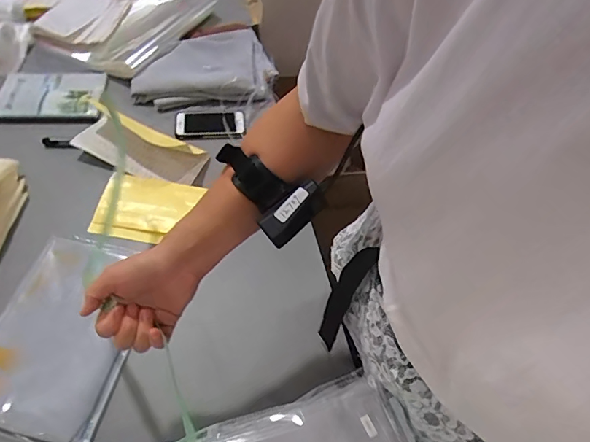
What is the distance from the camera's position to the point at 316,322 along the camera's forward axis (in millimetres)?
661

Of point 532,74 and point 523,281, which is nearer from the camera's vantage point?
point 532,74

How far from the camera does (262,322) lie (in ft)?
2.105

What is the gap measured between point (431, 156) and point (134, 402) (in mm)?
554

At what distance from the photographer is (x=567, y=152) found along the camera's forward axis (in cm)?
17.6

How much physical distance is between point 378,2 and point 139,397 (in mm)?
581

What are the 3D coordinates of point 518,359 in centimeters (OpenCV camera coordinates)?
(11.5, 7.1, 23.2)

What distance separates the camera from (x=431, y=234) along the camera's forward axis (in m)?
0.256

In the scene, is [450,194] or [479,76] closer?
[479,76]

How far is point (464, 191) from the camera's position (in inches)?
8.81

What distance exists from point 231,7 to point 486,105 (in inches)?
42.38

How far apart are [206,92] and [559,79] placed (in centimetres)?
80.3

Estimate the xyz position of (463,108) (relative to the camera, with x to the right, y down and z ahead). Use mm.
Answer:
(78, -52, 209)

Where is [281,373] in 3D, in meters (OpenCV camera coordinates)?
(-0.020, 0.214, 0.610)

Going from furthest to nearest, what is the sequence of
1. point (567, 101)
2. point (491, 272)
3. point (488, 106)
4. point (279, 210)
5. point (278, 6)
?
point (278, 6), point (279, 210), point (491, 272), point (488, 106), point (567, 101)

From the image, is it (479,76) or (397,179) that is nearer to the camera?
(479,76)

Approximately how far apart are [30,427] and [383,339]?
1.478 ft

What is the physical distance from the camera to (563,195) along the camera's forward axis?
7.23 inches

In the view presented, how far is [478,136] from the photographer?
206 mm

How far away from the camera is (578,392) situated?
8.05 inches

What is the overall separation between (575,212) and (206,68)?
0.842 meters

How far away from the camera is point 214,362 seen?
614mm

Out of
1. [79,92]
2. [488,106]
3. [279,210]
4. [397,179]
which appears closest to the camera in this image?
[488,106]
